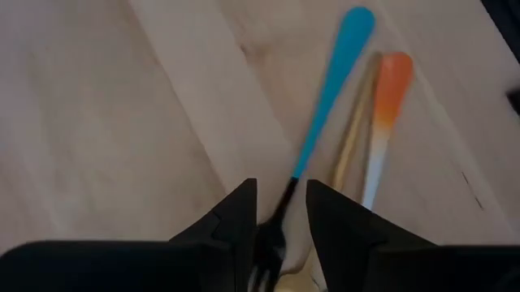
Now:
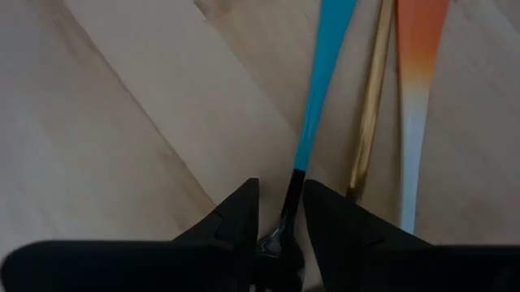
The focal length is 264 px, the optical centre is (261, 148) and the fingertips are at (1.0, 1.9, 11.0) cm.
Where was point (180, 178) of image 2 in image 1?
[203, 170]
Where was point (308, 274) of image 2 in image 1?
[288, 254]
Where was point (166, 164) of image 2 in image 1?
[195, 158]
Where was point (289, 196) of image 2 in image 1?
[285, 196]
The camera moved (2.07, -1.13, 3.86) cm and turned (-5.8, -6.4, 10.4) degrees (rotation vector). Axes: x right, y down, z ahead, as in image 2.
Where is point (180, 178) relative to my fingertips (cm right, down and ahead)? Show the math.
Same point in image 1: (203, 170)
Lens distortion: small
Corrected for the turn = (203, 170) rotated by (5.8, 6.4, -10.4) degrees = (236, 150)
Parallax in x = 236 − 180 = 56 px
Pixels from centre = 236 − 261 = -25 px
Depth = (focal length × move right − pixels from centre × move ahead) / parallax = (264 × 2.07 − (-25) × 3.86) / 56 = (546.48 − (-96.5)) / 56 = 642.98 / 56 = 11.5 cm
Right of the camera = (x − centre x) × depth / focal length = (180 − 261) × 11.5 / 264 = -3.5 cm
Down from the camera = (y − centre y) × depth / focal length = (178 − 148) × 11.5 / 264 = 1.3 cm
From the fingertips = (right, down, depth) − fingertips = (-3.5, 1.3, 11.5) − (1.0, 1.9, 11.0) = (-4.5, -0.6, 0.5) cm
Between the fingers? maybe
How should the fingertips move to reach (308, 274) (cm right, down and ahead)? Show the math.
Same point in image 1: (288, 254)
Lens distortion: small
Corrected for the turn = (288, 254) rotated by (5.8, 6.4, -10.4) degrees = (333, 217)
Parallax in y = 217 − 274 = -57 px
Pixels from centre = 217 − 148 = 69 px
Depth = (focal length × move down − pixels from centre × move ahead) / parallax = (264 × (-1.13) − 69 × 3.86) / (-57) = (-298.32 − 266.34) / (-57) = -564.66 / (-57) = 9.9 cm
Right of the camera = (x − centre x) × depth / focal length = (308 − 261) × 9.9 / 264 = 1.8 cm
Down from the camera = (y − centre y) × depth / focal length = (274 − 148) × 9.9 / 264 = 4.7 cm
From the fingertips = (right, down, depth) − fingertips = (1.8, 4.7, 9.9) − (1.0, 1.9, 11.0) = (0.8, 2.8, -1.1) cm
Between the fingers? no
